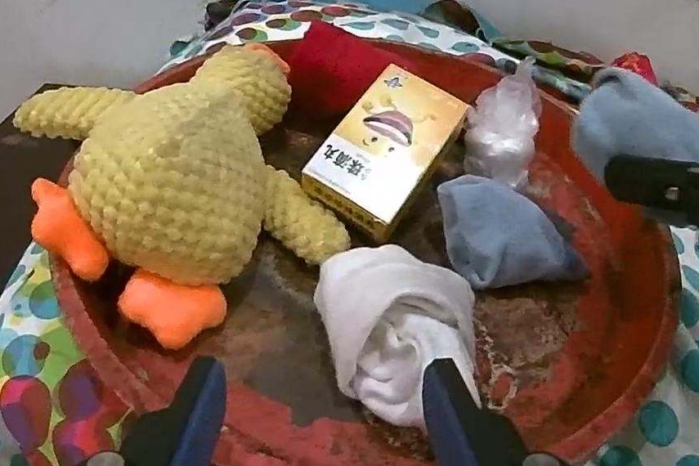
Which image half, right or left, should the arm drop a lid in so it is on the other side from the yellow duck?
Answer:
right
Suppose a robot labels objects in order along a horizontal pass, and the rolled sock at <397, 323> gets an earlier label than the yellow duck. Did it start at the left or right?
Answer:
right
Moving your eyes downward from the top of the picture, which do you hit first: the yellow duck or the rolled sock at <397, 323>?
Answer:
the yellow duck
